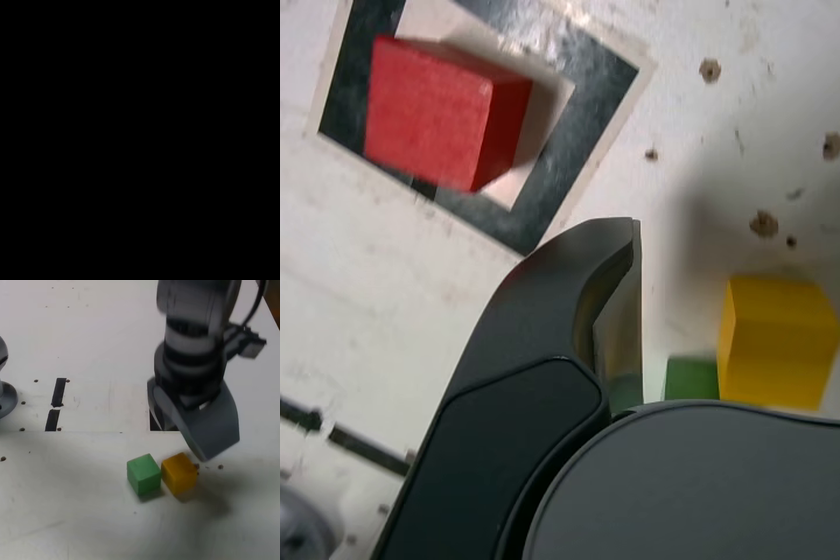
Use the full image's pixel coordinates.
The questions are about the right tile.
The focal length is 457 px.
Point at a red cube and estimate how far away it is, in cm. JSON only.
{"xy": [431, 111], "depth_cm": 15.4}
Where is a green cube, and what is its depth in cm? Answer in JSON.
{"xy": [693, 376], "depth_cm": 22.5}
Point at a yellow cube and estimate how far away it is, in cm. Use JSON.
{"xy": [777, 338], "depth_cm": 17.6}
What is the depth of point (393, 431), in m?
0.284
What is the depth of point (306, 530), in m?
0.328
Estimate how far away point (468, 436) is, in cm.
6.7
